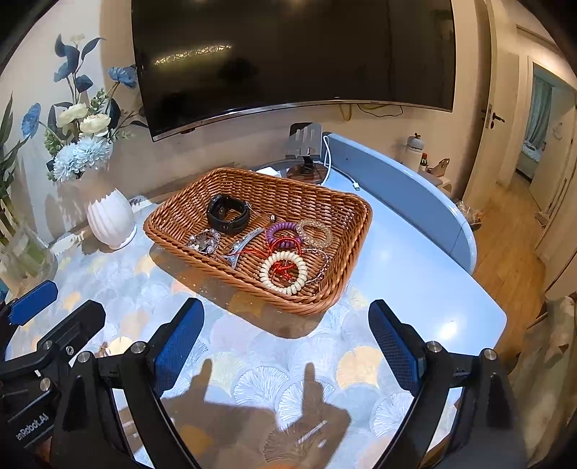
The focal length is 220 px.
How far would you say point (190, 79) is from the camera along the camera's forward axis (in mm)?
258

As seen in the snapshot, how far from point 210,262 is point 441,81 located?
85.8cm

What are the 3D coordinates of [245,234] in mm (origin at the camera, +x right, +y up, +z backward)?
(-61, 8, -314)

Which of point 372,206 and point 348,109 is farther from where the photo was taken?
point 348,109

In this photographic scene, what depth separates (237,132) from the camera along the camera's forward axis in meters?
0.456

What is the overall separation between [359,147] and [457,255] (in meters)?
0.280

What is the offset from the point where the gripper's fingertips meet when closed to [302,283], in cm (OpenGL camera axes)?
(1.5, -1.1, -11.0)

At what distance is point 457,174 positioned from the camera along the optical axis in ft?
3.707

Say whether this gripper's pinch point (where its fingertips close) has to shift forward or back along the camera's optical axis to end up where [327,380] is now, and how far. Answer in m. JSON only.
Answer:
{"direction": "forward", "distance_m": 0.055}

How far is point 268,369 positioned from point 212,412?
0.249 feet

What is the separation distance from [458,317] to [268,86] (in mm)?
466

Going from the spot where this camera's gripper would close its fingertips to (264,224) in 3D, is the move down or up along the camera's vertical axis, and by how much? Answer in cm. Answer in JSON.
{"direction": "up", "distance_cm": 6.0}

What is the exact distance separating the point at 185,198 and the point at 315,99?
1.024 ft

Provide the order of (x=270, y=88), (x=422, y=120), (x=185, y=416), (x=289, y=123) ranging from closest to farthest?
(x=185, y=416)
(x=270, y=88)
(x=289, y=123)
(x=422, y=120)

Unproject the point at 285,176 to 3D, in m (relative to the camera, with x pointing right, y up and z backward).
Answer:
(-0.005, 0.141, -0.484)

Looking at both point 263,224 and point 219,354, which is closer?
point 219,354

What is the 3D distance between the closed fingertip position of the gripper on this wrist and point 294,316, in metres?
0.123

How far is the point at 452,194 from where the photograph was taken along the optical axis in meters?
1.268

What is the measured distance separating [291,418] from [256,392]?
44 millimetres

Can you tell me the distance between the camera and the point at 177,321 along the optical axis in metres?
0.088

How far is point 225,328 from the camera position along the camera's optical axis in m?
0.232

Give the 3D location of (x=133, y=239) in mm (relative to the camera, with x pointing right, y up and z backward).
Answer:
(-303, 2, -360)

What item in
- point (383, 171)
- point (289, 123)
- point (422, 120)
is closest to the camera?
point (383, 171)

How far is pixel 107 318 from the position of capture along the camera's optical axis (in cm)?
23.4

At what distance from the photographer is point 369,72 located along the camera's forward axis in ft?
1.227

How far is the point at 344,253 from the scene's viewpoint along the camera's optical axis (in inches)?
8.72

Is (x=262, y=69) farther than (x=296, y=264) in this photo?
Yes
